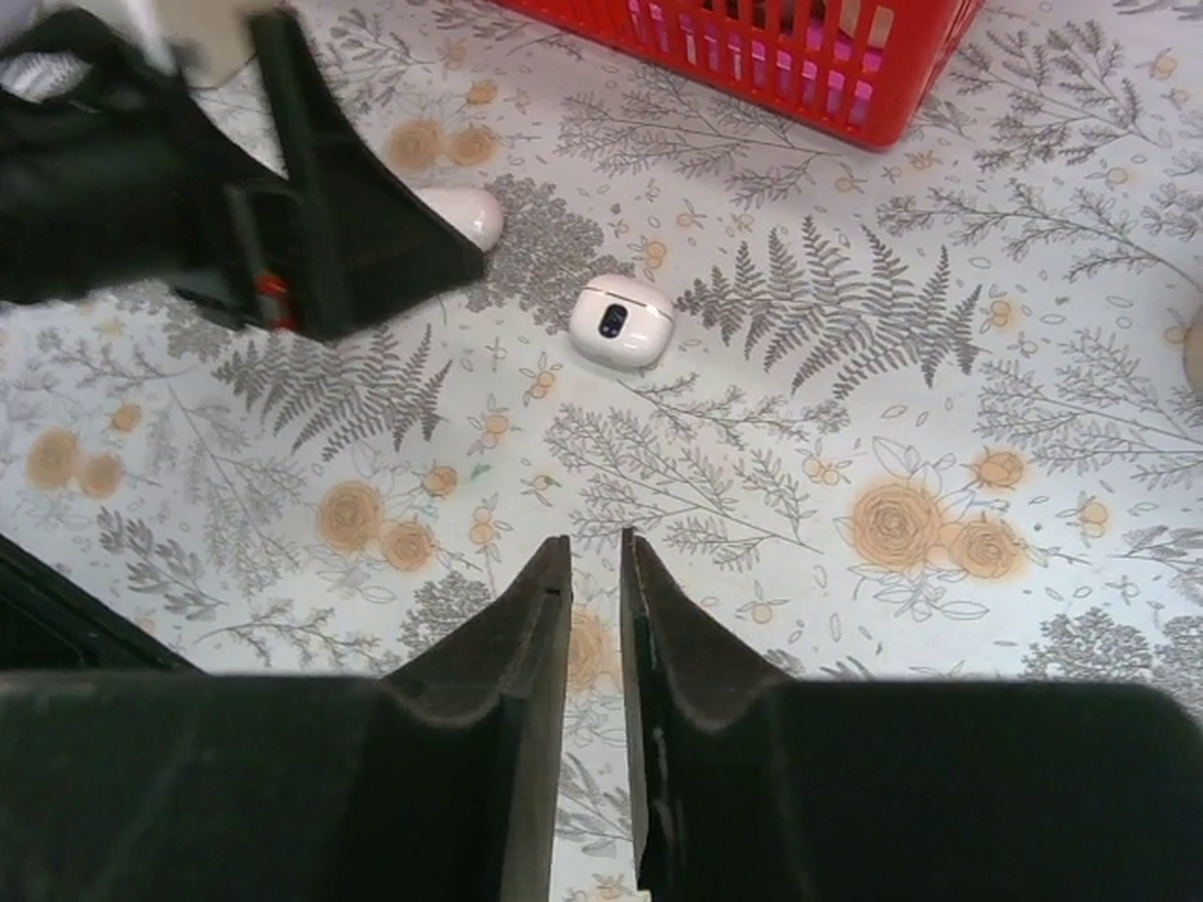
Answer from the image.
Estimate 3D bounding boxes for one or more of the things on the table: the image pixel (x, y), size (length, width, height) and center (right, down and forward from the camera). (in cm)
- white computer mouse: [619, 322]; [5.3, 4.5, 2.4]; [1.2, -6.6, 39.6] cm

